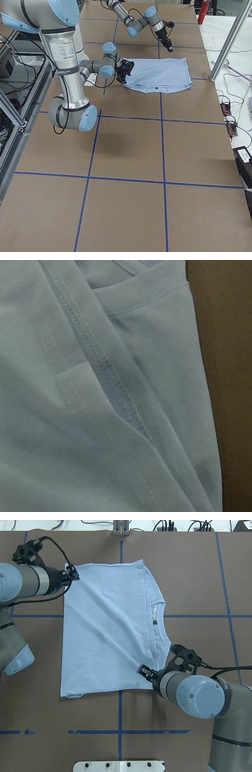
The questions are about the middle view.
Distance (pixel (x=133, y=301), pixel (x=101, y=461)) (centimetres) = 9
measured depth of pixel (x=101, y=461) (centimetres) = 21
pixel (x=50, y=393) range from camera (centimetres) = 23
camera-to-pixel (x=133, y=301) distance (centimetres) = 22
range pixel (x=18, y=412) to pixel (x=50, y=393) (centimetres) = 2
estimated 3D distance, pixel (x=110, y=444) to pixel (x=9, y=281) (centimetres) = 12
pixel (x=117, y=509)-pixel (x=9, y=281) closer to camera = pixel (x=117, y=509)
